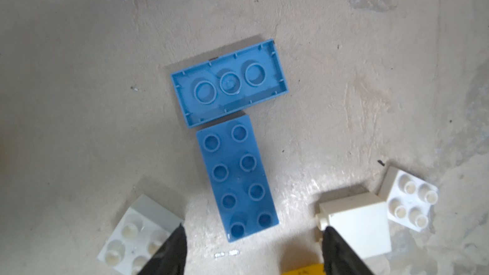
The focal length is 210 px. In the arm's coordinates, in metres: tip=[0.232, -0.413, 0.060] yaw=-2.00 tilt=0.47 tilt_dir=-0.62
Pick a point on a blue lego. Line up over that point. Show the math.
Blue lego: at (218, 87)
Going straight down, the gripper lands at: (247, 208)
Offset right in the picture ≈ -0.016 m
Offset up in the picture ≈ 0.067 m
Picture right, in the arm's axes = (cos(yaw), sin(yaw)) = (cos(-2.00), sin(-2.00)) = (-0.416, -0.909)
Picture up, in the arm's axes = (-sin(yaw), cos(yaw)) = (0.909, -0.416)
Move = offset right * picture right + offset up * picture up = -0.016 * (-0.416, -0.909) + 0.067 * (0.909, -0.416) = (0.068, -0.013) m
New position = tip + move = (0.232, -0.413) + (0.068, -0.013) = (0.300, -0.426) m
Distance to move = sqrt(0.068^2 + (-0.013)^2) = 0.069 m
Lined up before the move (within 0.02 m)? 0.069 >= 0.02, so no
